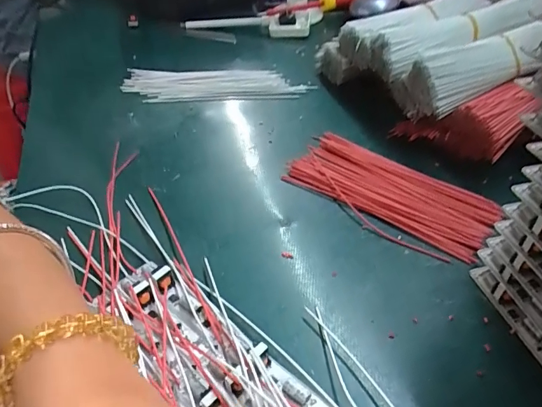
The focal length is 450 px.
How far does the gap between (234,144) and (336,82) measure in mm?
119

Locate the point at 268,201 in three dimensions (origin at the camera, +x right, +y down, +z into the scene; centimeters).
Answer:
(-0.2, -0.1, 31.9)

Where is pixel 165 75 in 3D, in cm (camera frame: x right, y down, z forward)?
(-10.8, -13.1, 46.2)

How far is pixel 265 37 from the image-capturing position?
486 millimetres

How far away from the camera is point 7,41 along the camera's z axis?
110.2 centimetres

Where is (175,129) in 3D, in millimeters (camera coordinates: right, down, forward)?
(-82, -64, 388)

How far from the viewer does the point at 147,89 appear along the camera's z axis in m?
0.449

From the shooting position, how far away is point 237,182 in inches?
13.14

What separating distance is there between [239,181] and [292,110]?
3.97 inches

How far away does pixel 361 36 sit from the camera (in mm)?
366

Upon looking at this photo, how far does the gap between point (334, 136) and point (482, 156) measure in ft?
0.367

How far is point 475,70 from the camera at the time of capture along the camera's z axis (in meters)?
0.317

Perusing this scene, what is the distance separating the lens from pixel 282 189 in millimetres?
334

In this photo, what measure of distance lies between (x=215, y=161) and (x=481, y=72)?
0.204m

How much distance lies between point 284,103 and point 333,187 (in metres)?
0.121

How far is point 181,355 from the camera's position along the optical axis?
234mm

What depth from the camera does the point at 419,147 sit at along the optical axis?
0.350 meters

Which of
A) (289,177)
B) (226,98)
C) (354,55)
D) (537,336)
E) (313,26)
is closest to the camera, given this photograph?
(537,336)

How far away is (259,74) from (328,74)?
7.5 centimetres

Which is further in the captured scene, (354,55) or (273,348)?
(354,55)

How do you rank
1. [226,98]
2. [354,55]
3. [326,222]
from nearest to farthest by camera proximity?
[326,222]
[354,55]
[226,98]

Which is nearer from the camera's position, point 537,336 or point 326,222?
point 537,336

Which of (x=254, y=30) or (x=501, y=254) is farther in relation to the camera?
(x=254, y=30)
